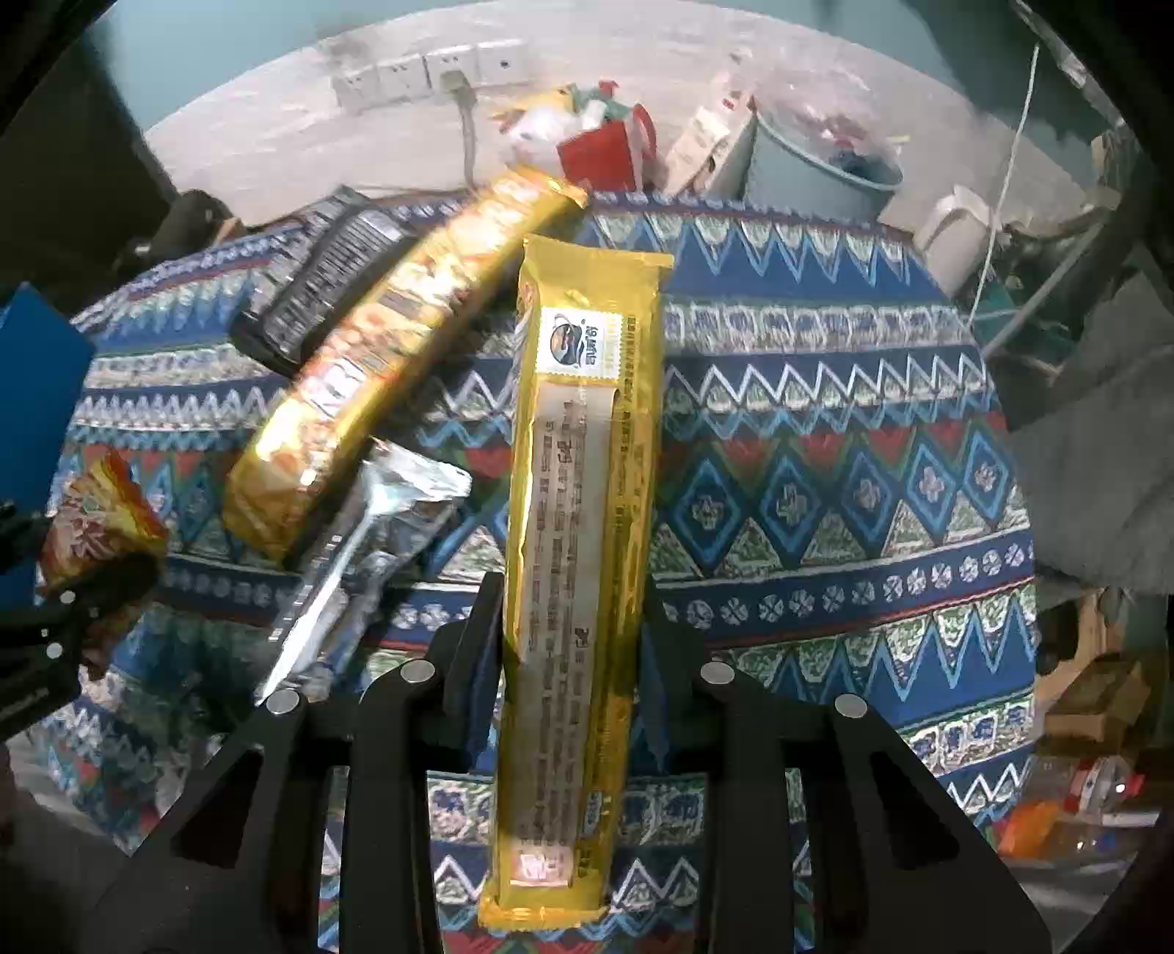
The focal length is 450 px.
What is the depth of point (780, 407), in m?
0.18
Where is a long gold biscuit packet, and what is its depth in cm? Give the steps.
Location: (580, 456)
Endpoints: (504, 583), (644, 592)
Size in the image = √((644 − 504)² + (592 − 583)²) = 140 px
True size ≈ 3.1 cm
Distance = focal length × true size / size in the image = 450 × 3.1 / 140 = 10.0 cm
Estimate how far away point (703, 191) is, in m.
0.57
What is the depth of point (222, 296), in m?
0.21
